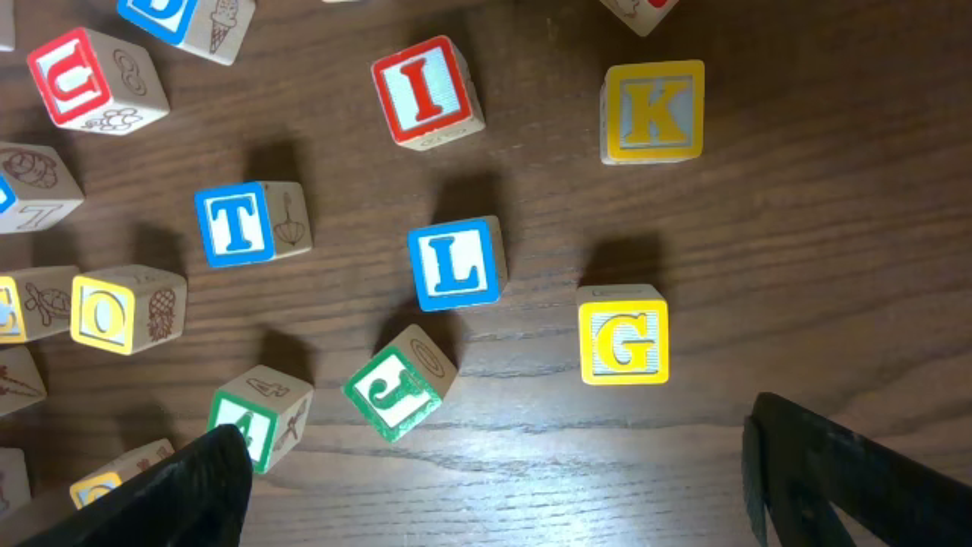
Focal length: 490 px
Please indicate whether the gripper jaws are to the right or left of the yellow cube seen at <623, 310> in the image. left
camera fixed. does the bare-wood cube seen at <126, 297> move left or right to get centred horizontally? right
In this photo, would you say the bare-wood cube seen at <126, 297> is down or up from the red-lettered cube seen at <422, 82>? down
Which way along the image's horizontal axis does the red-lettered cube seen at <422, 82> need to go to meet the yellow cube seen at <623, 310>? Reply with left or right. right
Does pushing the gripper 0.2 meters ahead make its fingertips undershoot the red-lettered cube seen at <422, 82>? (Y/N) N
